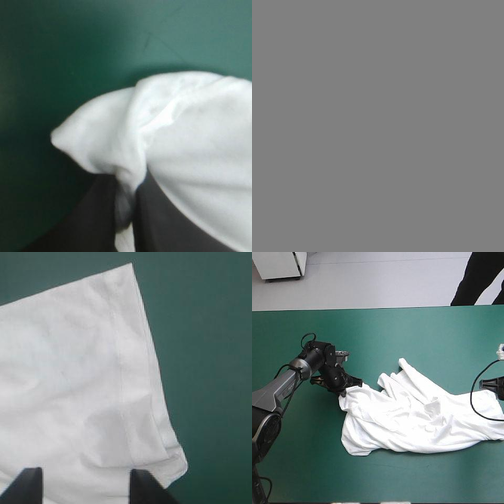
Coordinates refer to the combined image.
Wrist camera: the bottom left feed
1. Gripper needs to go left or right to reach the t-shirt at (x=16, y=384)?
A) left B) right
A)
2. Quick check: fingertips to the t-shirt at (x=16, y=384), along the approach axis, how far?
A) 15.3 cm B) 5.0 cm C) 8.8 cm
A)
